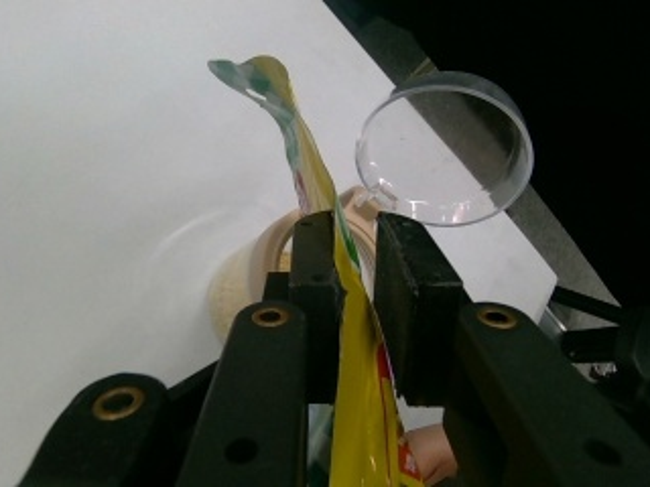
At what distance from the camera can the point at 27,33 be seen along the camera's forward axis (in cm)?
27.1

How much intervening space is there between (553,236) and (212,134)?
1522 millimetres

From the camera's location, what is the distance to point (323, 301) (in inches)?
3.22

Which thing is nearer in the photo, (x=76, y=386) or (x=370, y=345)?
(x=370, y=345)

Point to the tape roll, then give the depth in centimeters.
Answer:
(250,274), 21.7 centimeters

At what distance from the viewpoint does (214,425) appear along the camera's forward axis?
0.173ft

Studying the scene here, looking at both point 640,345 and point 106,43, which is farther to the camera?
point 640,345

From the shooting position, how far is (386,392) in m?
0.089

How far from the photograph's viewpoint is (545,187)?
1355 mm

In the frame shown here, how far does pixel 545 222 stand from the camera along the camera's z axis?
1537mm

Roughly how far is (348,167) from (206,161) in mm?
121

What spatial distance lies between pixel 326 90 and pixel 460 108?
0.678 feet

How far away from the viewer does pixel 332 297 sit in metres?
0.082

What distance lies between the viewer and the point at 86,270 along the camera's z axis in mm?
254

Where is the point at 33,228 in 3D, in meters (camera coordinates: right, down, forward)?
(-0.167, -0.009, 0.246)

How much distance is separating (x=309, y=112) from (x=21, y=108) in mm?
204

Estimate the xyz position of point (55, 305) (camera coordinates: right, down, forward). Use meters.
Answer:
(-0.151, 0.035, 0.241)

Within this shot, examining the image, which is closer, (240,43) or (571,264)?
(240,43)
